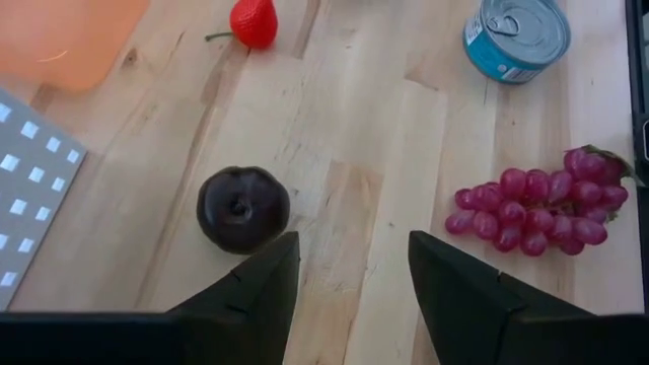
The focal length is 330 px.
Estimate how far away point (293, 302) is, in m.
0.10
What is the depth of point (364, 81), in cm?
28.0
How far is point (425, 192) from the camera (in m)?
0.26
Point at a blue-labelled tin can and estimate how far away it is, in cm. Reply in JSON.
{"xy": [515, 37], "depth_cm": 28.2}
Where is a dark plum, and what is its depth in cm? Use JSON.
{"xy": [241, 209], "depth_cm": 18.6}
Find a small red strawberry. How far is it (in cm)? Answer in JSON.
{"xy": [254, 21], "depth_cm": 24.7}
